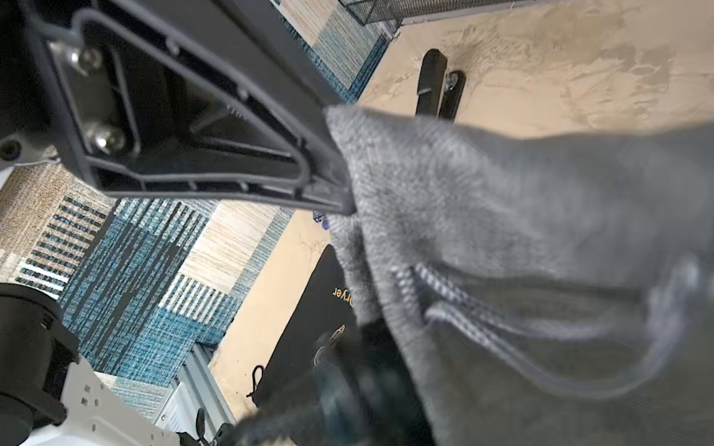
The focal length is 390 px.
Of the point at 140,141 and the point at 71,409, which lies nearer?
the point at 140,141

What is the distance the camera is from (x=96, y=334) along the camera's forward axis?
66.2 cm

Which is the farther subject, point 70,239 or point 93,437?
point 70,239

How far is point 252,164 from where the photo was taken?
11.1cm

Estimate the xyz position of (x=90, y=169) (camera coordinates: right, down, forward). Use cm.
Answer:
(-7.6, -1.4, 11.1)

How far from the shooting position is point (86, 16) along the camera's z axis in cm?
8.5

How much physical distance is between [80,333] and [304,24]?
0.651 m

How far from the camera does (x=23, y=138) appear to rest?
0.106m

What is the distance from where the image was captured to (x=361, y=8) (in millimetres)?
686

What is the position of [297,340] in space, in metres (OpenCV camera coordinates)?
(-0.089, 0.164, 0.558)

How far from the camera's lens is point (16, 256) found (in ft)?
1.881

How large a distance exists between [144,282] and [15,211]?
0.207 m

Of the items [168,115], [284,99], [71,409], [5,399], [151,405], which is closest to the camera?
[284,99]

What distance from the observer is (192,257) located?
0.729 meters

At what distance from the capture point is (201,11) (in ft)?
0.292

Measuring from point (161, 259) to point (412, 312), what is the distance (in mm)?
705

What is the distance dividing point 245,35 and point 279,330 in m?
0.570

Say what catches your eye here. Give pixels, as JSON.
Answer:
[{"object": "drawstring", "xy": [522, 324]}]
